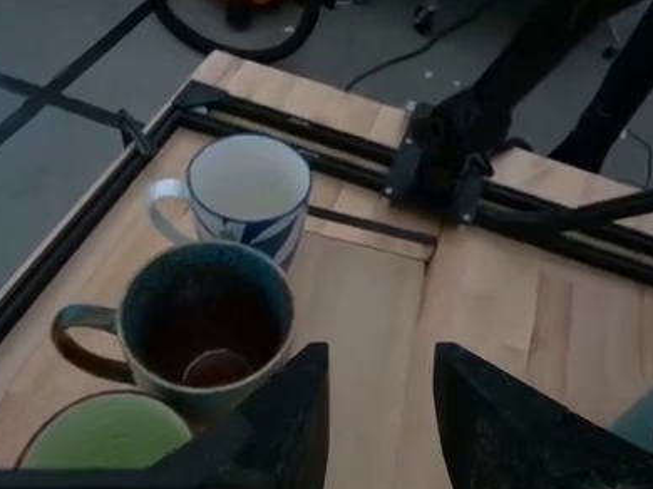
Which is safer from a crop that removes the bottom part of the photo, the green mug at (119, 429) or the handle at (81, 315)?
the handle

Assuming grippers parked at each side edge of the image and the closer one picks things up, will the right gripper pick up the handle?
no

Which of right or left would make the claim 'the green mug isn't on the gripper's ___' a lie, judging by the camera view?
left

